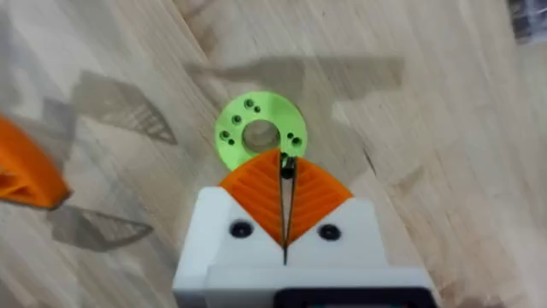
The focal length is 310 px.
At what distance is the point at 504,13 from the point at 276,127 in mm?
249

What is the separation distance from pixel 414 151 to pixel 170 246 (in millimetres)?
281

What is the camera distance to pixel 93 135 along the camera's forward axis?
31.4 cm

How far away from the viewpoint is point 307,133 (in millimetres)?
322

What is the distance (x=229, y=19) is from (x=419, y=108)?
209 mm

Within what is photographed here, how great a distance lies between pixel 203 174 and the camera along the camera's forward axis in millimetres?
326

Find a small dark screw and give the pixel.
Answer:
(287,168)

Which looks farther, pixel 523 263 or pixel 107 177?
pixel 523 263

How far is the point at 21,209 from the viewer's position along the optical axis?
326mm

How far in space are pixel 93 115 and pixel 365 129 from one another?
274 mm

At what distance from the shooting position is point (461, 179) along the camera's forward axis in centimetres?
33.8

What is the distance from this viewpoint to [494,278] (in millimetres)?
362

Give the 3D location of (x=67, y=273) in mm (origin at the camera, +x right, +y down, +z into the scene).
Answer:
(-230, 135, 342)

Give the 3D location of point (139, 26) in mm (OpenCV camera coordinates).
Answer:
(-129, -116, 294)

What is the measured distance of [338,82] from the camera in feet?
1.026

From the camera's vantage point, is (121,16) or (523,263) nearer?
(121,16)

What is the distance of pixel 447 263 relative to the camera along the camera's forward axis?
1.168 ft

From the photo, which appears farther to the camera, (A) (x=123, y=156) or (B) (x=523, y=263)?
(B) (x=523, y=263)
